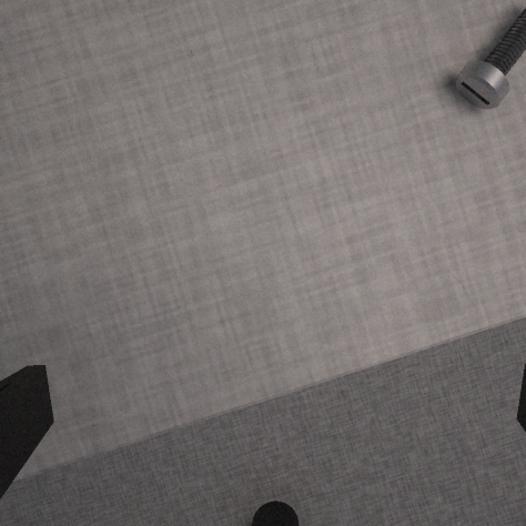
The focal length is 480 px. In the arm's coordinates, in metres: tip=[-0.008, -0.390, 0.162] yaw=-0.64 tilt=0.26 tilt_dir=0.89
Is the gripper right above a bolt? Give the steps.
Bolt: at (491, 73)
Going straight down, the gripper lands at: (285, 319)
Offset right in the image ≈ 0.089 m
Offset up in the image ≈ 0.107 m
Image right, in the arm's axes = (cos(yaw), sin(yaw)) = (cos(-0.64), sin(-0.64)) = (0.802, -0.597)
Image up, in the arm's axes = (-sin(yaw), cos(yaw)) = (0.597, 0.802)
Move = offset right × image right + offset up × image up = 0.089 × (0.802, -0.597) + 0.107 × (0.597, 0.802) = (0.135, 0.033) m
Goal = tip + move = (-0.008, -0.390) + (0.135, 0.033) = (0.127, -0.357) m
Length of the move = √(0.135² + 0.033²) = 0.139 m
Lined up (within 0.02 m)? 0.139 ≥ 0.02, so no
